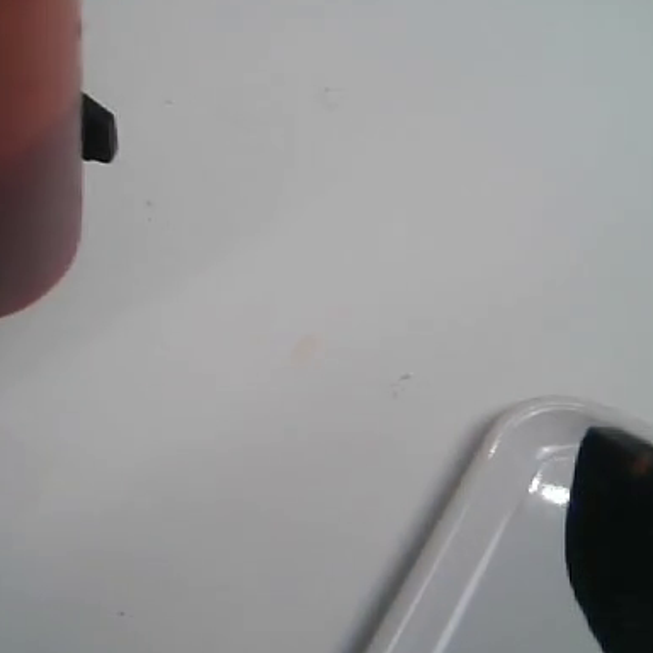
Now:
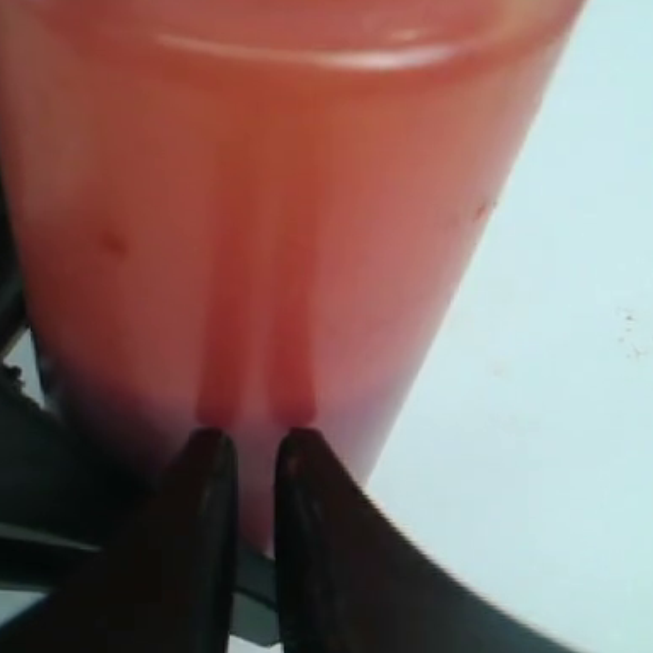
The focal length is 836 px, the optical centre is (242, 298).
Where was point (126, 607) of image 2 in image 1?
on the gripper
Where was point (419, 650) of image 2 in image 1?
on the gripper
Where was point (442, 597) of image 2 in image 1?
on the gripper
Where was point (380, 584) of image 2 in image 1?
on the gripper
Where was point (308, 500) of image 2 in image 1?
on the gripper
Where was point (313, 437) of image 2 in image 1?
on the gripper
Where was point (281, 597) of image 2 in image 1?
on the gripper
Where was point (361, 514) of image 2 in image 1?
on the gripper
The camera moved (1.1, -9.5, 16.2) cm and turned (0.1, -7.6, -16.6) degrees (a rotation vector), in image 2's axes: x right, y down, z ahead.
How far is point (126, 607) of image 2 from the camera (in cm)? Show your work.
In image 1: it moves with the camera, so can't triangulate
Depth: about 7.0 cm
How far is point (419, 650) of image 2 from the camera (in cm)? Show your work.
In image 1: it moves with the camera, so can't triangulate
Depth: about 6.2 cm
